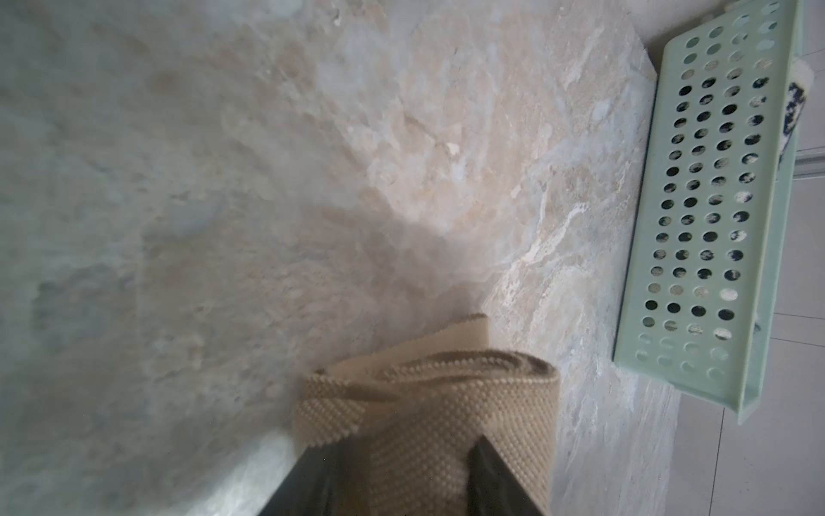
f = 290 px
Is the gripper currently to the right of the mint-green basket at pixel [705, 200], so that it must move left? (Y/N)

N

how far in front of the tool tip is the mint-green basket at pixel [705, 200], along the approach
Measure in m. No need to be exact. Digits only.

0.18

